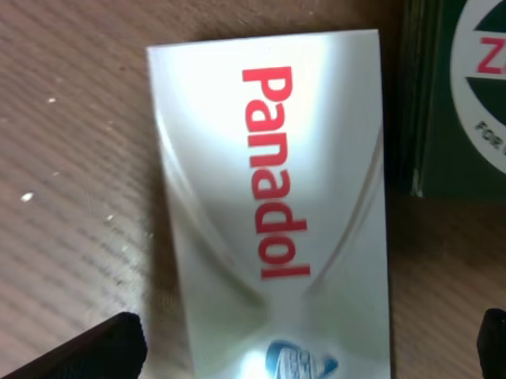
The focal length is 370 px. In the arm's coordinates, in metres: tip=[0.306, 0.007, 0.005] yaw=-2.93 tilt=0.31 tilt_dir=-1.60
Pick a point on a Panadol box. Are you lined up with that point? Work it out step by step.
Panadol box: pixel (269, 101)
Where the gripper would land: (299, 330)
Error right in the picture ~ -0.008 m
Error up in the picture ~ 0.058 m
Picture right, in the arm's axes = (cos(yaw), sin(yaw)) = (cos(-2.93), sin(-2.93)) = (-0.978, -0.210)
Picture up, in the arm's axes = (-sin(yaw), cos(yaw)) = (0.210, -0.978)
Move = error right * picture right + error up * picture up = -0.008 * (-0.978, -0.210) + 0.058 * (0.210, -0.978) = (0.020, -0.055) m
New position = tip + move = (0.306, 0.007) + (0.020, -0.055) = (0.326, -0.048) m
Distance to move = sqrt(0.020**2 + (-0.055)**2) = 0.059 m
Lined up (within 0.02 m)? 0.059 >= 0.02, so no
